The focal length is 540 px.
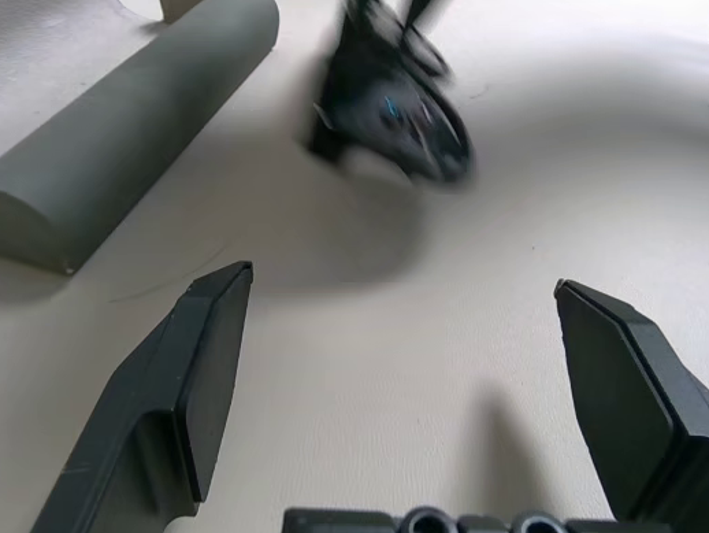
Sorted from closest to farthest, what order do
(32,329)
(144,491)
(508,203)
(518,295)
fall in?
(144,491), (32,329), (518,295), (508,203)

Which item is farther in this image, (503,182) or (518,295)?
(503,182)

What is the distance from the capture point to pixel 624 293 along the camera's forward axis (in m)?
0.172

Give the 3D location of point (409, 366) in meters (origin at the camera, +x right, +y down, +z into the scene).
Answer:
(0.015, 0.027, 0.146)

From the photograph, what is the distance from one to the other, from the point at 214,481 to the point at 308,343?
4.3cm

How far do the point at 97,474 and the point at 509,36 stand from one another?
0.981ft

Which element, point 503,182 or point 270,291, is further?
point 503,182

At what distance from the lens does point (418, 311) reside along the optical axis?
0.159 m

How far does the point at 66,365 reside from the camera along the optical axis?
134mm

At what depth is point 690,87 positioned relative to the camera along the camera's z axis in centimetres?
27.4

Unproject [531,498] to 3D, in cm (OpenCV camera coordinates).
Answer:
(4.1, 5.3, 12.5)

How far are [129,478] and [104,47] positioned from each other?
8.51 inches

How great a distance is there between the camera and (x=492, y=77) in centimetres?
26.2

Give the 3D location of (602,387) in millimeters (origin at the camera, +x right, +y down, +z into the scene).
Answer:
(47, 23, 101)

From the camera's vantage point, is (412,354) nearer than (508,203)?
Yes

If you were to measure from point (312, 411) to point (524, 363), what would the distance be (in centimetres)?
6.1

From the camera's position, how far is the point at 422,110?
0.165m

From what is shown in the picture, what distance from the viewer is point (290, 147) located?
0.678 feet

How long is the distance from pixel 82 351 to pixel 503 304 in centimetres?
11.7

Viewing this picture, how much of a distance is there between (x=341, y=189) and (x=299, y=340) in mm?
67

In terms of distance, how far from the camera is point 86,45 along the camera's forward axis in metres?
0.230

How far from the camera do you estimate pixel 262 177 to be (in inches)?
7.58

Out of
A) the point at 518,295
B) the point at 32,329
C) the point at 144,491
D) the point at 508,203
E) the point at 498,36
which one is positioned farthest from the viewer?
the point at 498,36
